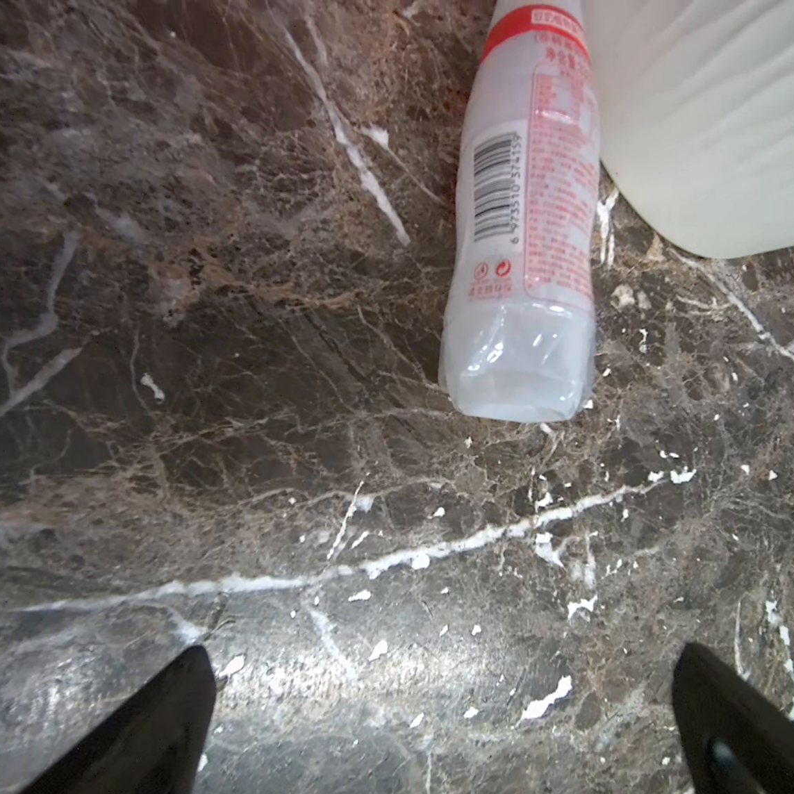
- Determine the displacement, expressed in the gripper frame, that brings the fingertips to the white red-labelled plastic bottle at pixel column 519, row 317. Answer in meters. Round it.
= right: 0.03; up: 0.04; forward: 0.08
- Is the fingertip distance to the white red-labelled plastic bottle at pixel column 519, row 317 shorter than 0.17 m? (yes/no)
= yes
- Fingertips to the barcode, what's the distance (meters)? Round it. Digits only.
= 0.15
